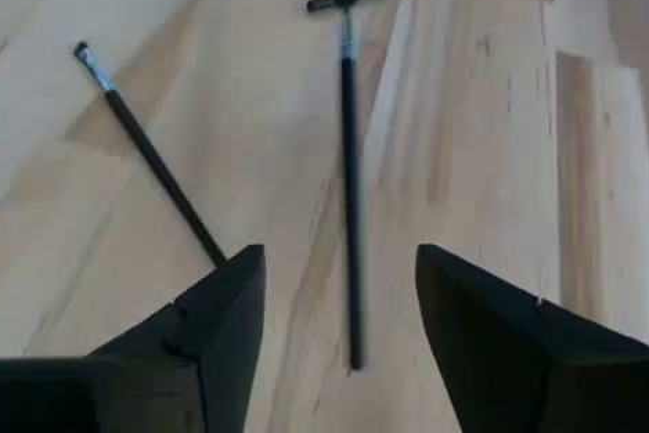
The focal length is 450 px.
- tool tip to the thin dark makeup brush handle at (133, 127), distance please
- approx. 12.5 cm
